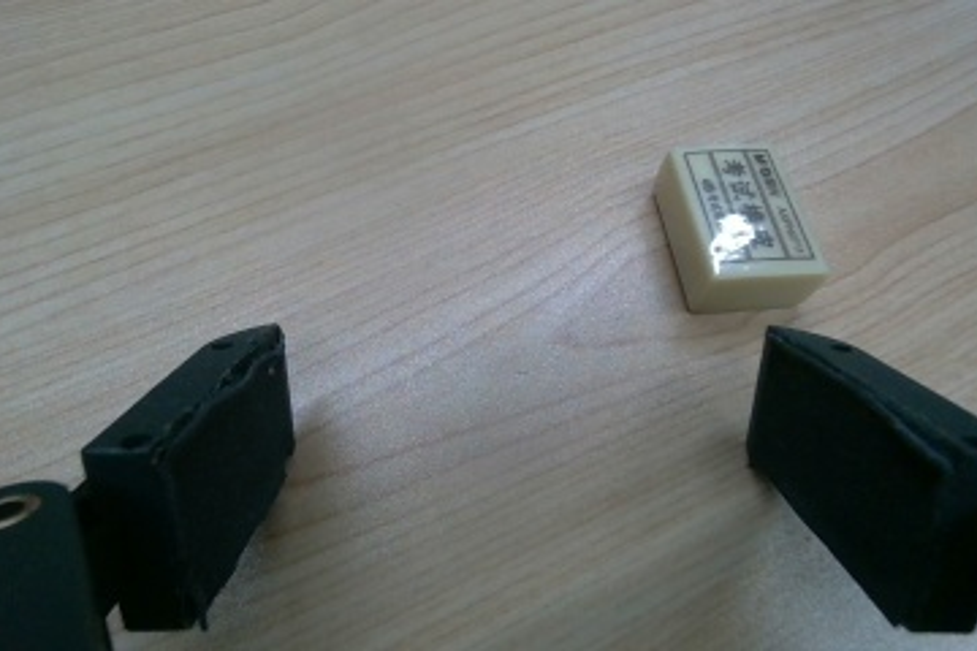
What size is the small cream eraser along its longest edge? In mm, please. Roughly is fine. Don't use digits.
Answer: Thirty-four millimetres
